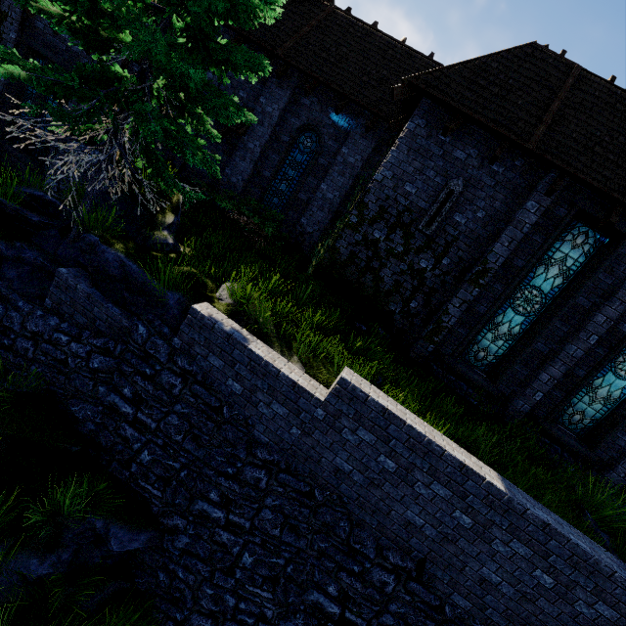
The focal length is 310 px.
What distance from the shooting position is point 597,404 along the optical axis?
856 cm

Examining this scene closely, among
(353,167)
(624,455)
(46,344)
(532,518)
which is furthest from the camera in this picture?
(353,167)

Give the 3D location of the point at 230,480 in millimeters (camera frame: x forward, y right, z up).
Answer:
(6043, -1596, -3239)

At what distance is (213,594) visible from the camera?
19.6ft

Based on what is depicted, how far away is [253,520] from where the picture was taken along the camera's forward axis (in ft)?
19.6

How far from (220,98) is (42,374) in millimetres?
6750

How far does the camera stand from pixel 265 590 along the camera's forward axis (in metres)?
5.91

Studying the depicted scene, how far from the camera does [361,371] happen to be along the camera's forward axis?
7.20m

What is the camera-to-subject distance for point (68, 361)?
632 centimetres

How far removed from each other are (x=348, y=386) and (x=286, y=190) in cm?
982

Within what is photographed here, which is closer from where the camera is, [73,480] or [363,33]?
[73,480]

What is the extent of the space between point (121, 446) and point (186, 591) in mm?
3065

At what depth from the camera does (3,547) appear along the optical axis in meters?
4.71

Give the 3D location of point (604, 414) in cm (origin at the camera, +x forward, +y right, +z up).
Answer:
(855, 798, -277)

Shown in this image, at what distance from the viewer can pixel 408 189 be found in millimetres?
8852

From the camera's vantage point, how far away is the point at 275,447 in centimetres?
590

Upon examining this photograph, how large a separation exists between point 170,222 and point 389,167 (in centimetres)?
620

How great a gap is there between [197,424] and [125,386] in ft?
5.30

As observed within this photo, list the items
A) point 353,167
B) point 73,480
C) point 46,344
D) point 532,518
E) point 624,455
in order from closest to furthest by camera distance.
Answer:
1. point 532,518
2. point 73,480
3. point 46,344
4. point 624,455
5. point 353,167

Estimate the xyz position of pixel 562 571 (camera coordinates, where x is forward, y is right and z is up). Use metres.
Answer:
(4.97, 3.97, -4.11)

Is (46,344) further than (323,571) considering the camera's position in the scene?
Yes

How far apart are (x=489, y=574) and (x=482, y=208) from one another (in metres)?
8.08

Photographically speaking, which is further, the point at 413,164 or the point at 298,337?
the point at 413,164
